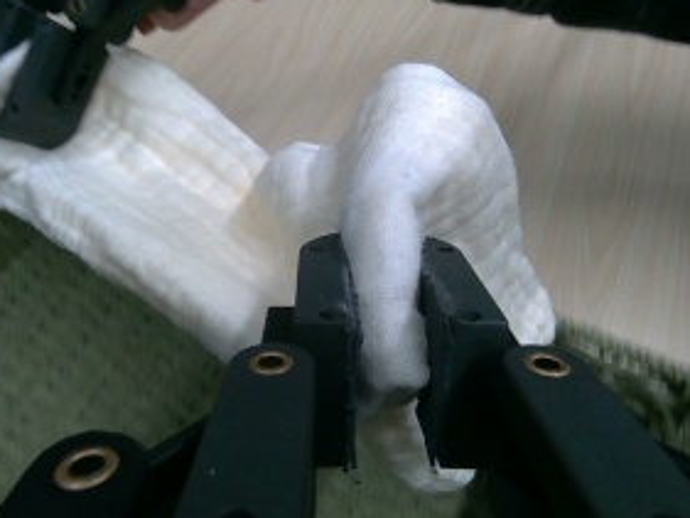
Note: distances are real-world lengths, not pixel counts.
Determine the distance from the spot at pixel (x=465, y=406) to the spot at pixel (x=563, y=403).
Answer:
0.7 inches.
Determine the distance from the spot at pixel (x=18, y=335) to the spot at pixel (x=354, y=13).
Answer:
15.7 inches.
Determine the distance from the spot at pixel (x=438, y=305) to the spot at pixel (x=352, y=514).
Answer:
8.4 inches.
What is the depth value of the spot at pixel (x=438, y=305)?
Answer:
3.3 inches.
Which is closer to where the photo was taken from, the spot at pixel (x=352, y=514) or the spot at pixel (x=403, y=187)?
Answer:
The spot at pixel (x=403, y=187).
the depth at the spot at pixel (x=563, y=403)?
Answer:
2.5 inches.
Tell me the distance from the viewpoint to the spot at pixel (x=465, y=406).
Answer:
3.1 inches.
Tell me the distance from the camera to the spot at pixel (x=354, y=13).
Answer:
19.9 inches.
